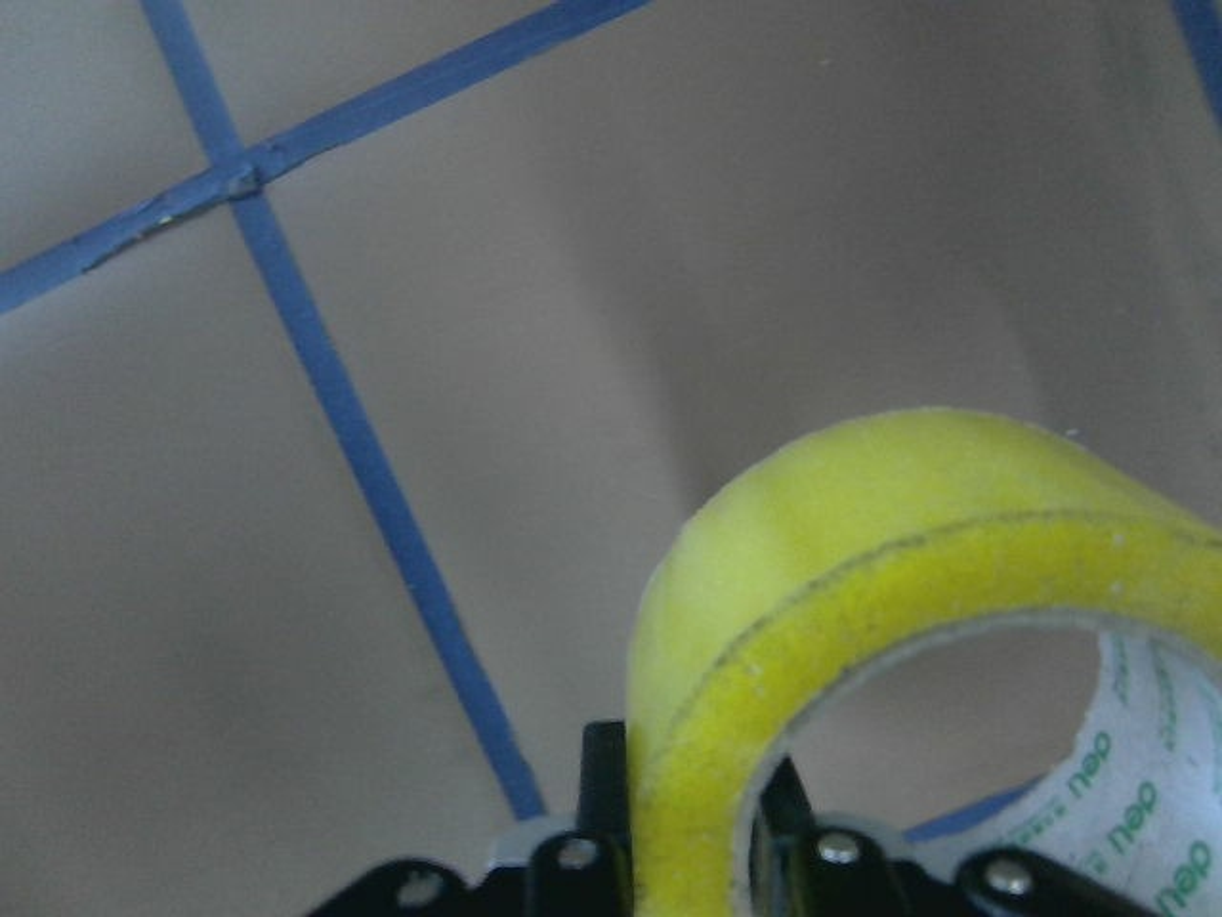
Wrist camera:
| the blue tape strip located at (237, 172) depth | 22.4 cm. |
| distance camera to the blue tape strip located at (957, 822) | 23.2 cm. |
